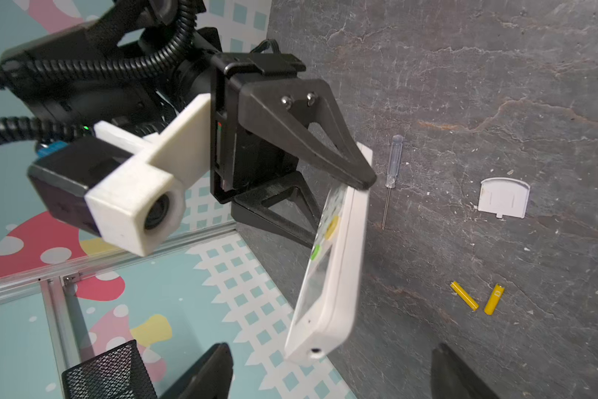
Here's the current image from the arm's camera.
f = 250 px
The distance between the lens and the screwdriver located at (395, 155) is 0.38 m.
To grasp the yellow battery located at (499, 289), the jaws have to slide right.
In the left-right direction, the screwdriver located at (395, 155) is displaced from the claw by 0.11 m right.
The distance from the camera to the yellow battery located at (499, 289) is 0.32 m.
